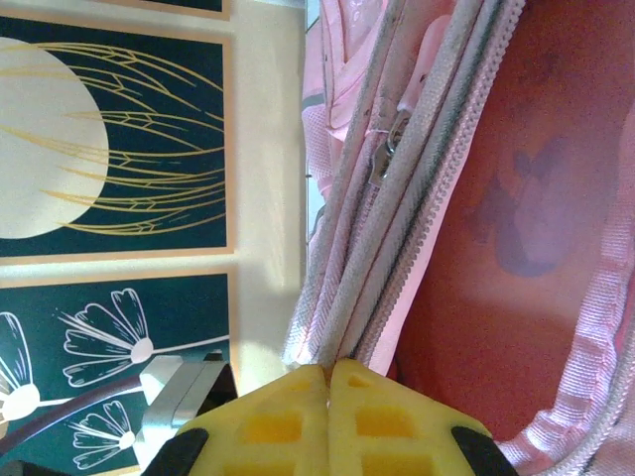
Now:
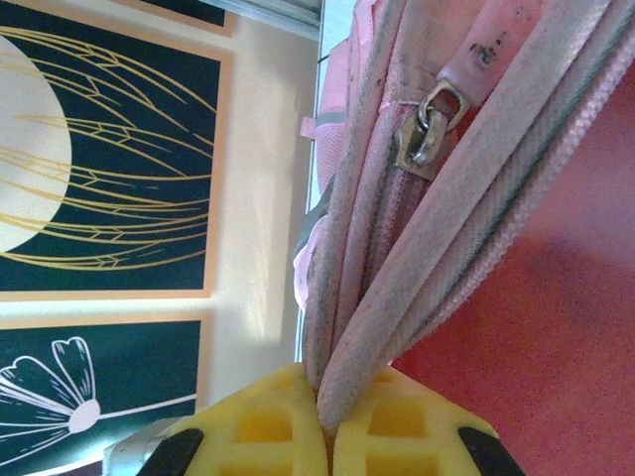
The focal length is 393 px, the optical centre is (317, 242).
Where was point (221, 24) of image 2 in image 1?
[219, 9]
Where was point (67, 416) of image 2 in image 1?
[129, 350]
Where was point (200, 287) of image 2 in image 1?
[224, 244]
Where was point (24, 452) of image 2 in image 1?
[101, 376]
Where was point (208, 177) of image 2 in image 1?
[222, 148]
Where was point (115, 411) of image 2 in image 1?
[165, 347]
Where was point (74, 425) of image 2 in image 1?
[135, 357]
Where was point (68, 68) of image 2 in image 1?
[97, 70]
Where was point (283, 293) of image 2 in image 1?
[298, 246]
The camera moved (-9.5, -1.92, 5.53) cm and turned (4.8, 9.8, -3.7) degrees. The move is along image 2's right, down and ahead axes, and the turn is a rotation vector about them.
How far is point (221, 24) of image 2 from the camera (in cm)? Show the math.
In image 1: (219, 9)
Lens distortion: small
Without the rotation = (219, 9) rotated by (-4.8, -9.8, 3.7) degrees = (165, 32)
Parallax in x = 165 - 221 = -56 px
Pixels from centre = 165 - 317 = -152 px
Depth = (focal length · move right - pixels from centre · move ahead) / parallax = (393 · (-9.5) - (-152) · 5.53) / (-56) = (-3733.5 - (-840.56)) / (-56) = -2892.94 / (-56) = 51.7 cm
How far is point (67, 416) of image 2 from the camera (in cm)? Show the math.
In image 1: (129, 350)
Lens distortion: small
Without the rotation = (129, 350) rotated by (-4.8, -9.8, 3.7) degrees = (22, 384)
Parallax in x = 22 - 67 = -45 px
Pixels from centre = 22 - 317 = -295 px
Depth = (focal length · move right - pixels from centre · move ahead) / parallax = (393 · (-9.5) - (-295) · 5.53) / (-45) = (-3733.5 - (-1631.35)) / (-45) = -2102.15 / (-45) = 46.7 cm
